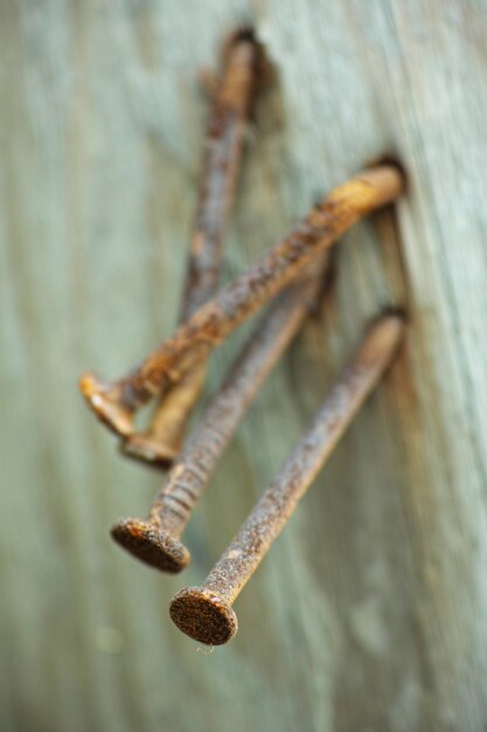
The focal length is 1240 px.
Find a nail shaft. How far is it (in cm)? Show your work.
Position in the image: (208, 234)
Edge pixels: (162, 462), (247, 30)
Apparent size = sqrt((247 - 162)**2 + (462 - 30)**2) = 440 px
Real size ~ 5.3 cm
Depth = focal length * real size / apparent size = 1240 * 5.3 / 440 = 14.9 cm
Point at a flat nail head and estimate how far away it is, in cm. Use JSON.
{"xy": [151, 545], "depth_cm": 12.0}
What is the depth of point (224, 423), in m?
0.134
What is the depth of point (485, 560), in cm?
14.8
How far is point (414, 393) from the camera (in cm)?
14.9
